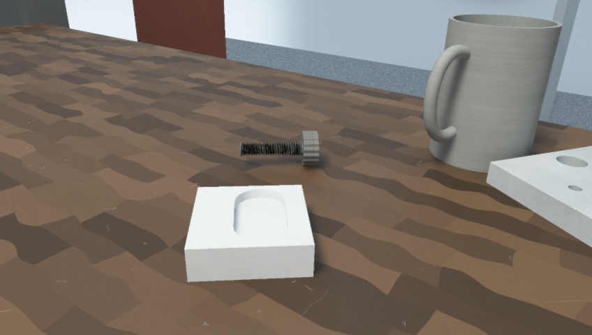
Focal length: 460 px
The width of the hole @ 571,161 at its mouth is 22 millimeters.
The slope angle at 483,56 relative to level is 90 deg.
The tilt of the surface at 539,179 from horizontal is 0 deg.
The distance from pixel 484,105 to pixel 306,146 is 140 millimeters.
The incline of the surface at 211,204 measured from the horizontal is 0 deg.
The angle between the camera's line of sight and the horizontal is 25 deg.
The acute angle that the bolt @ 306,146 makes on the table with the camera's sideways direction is 4 deg.
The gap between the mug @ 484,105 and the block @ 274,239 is 118 millimeters.
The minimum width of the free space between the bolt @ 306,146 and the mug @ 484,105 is 82 millimeters.
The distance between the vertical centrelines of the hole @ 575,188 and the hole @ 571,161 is 51 millimeters.
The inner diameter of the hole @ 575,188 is 9 millimeters.
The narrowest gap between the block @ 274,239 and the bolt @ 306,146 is 63 millimeters.
